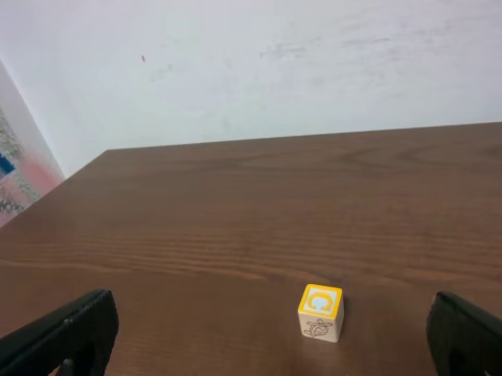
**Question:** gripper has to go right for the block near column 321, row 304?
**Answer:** Yep

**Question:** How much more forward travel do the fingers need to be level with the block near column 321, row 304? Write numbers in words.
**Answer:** Thirteen centimetres

